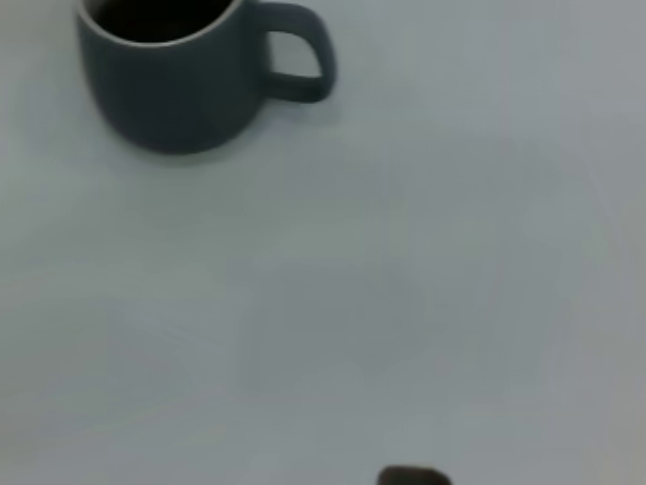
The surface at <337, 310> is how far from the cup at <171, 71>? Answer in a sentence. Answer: The actual distance between the cup at <171, 71> and the surface at <337, 310> is close to 5.3 inches.
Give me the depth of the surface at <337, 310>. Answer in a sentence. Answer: Along the camera's viewing axis, the surface at <337, 310> is 20.6 inches out.
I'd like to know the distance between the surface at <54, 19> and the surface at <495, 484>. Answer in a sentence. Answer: The surface at <54, 19> and the surface at <495, 484> are 13.3 inches apart.
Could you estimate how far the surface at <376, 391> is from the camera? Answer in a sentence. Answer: The camera sees the surface at <376, 391> at a depth of 19.9 inches.
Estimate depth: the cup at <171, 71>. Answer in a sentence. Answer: The distance from the camera to the cup at <171, 71> comes out to 19.9 inches.
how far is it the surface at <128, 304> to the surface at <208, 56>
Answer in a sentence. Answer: The estimated distance from the surface at <208, 56> to the surface at <128, 304> is 4.8 inches.
